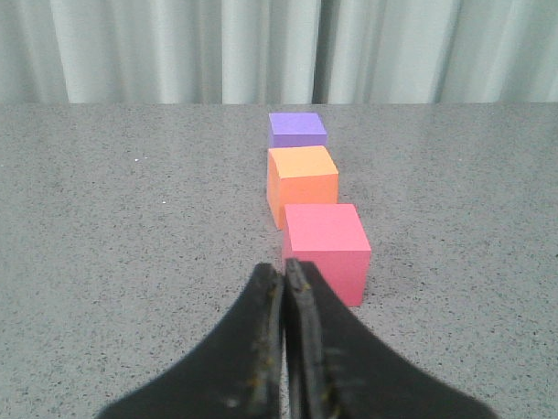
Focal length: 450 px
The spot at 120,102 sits 71.8 cm from the camera.
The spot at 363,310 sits 36.7 cm from the camera.
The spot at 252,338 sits 8.2 cm from the camera.
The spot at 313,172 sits 42.0 cm from the camera.
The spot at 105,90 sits 69.3 cm from the camera.
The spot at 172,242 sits 42.4 cm from the camera.
